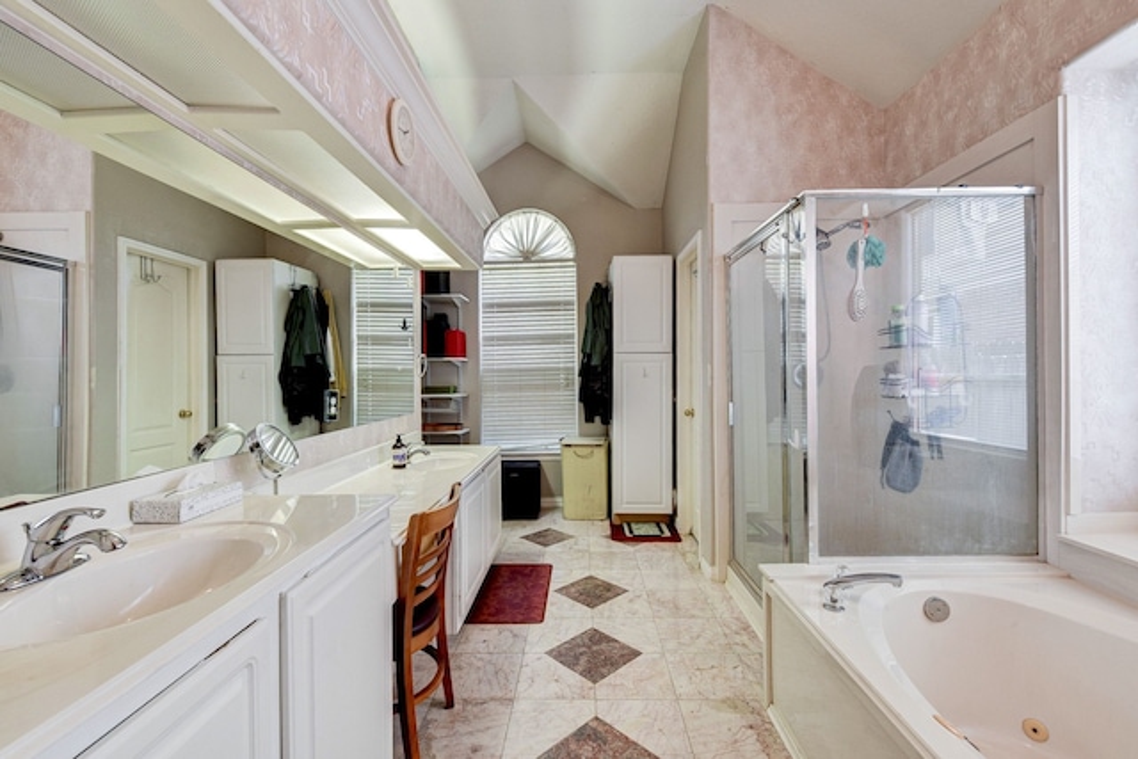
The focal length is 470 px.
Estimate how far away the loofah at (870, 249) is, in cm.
194.9
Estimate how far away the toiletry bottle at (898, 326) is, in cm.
194.5
